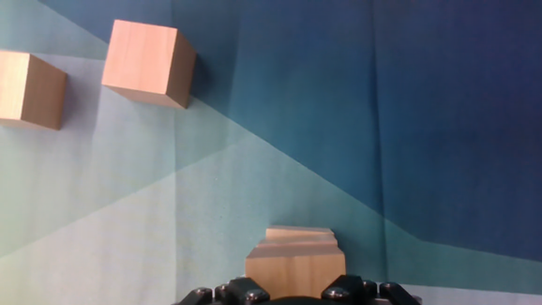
The block seen at (151, 56) has a depth from the camera of 38 centimeters.
To grasp the block seen at (151, 56), the gripper must open about 8 centimeters.
